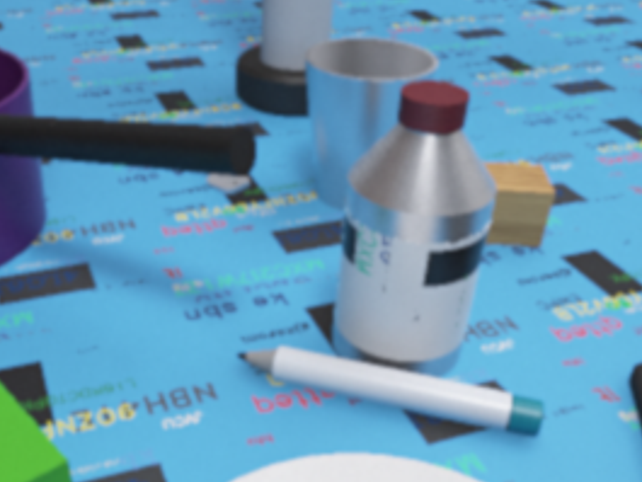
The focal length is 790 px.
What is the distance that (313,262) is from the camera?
0.49 metres

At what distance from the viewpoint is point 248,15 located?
3.096ft

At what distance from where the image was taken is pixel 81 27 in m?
0.88

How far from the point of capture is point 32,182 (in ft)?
1.57
